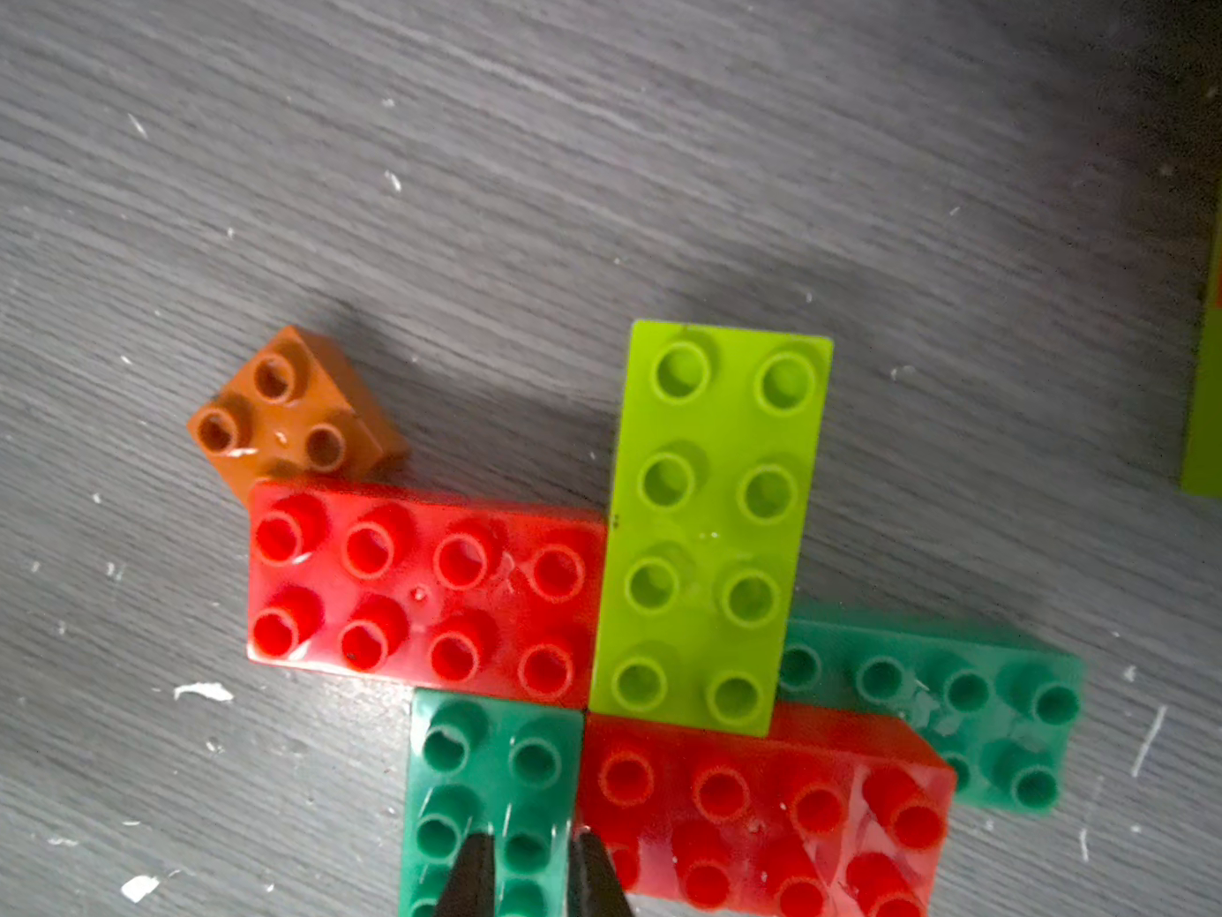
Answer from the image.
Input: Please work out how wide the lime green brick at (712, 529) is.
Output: 3.0 cm
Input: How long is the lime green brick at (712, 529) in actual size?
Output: 6.0 cm
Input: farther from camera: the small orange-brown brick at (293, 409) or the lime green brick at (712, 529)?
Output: the small orange-brown brick
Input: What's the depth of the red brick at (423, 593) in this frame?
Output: 10.8 cm
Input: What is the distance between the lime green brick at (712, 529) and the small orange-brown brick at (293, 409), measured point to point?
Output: 8.7 cm
